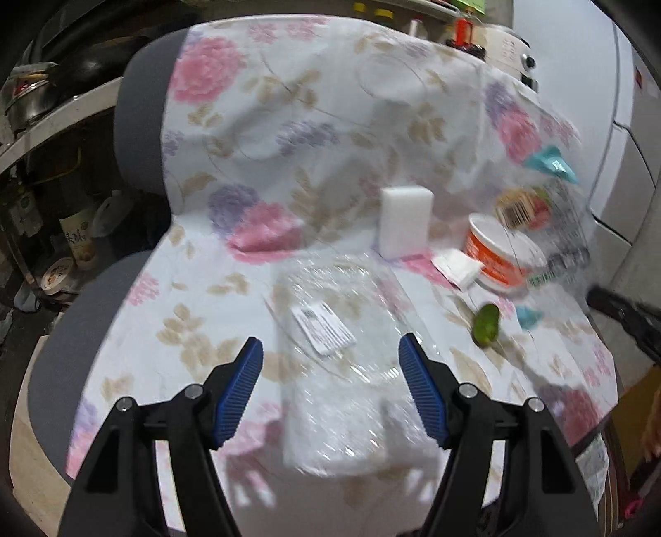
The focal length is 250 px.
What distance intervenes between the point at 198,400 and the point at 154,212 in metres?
0.387

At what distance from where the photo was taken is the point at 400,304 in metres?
0.280

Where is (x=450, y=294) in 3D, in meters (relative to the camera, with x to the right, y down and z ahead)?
(0.157, 0.020, 0.306)

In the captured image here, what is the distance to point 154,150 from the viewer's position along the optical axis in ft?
0.854

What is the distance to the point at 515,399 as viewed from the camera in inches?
7.45

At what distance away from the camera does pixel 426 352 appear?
8.92 inches

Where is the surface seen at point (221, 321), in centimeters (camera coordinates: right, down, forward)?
(-11.2, 4.4, 24.3)

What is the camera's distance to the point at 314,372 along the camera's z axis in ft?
0.668

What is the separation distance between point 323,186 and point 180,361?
0.258 m

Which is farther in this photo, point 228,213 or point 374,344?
point 228,213

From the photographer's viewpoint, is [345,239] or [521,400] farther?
[345,239]

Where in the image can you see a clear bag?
(342, 330)

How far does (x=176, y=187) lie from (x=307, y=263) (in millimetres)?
222

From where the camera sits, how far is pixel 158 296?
0.832 feet

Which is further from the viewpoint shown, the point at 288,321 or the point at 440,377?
the point at 288,321

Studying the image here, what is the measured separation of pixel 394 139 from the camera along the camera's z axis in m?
0.283

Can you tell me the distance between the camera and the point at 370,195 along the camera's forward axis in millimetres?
332

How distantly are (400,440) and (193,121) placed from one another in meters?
0.410
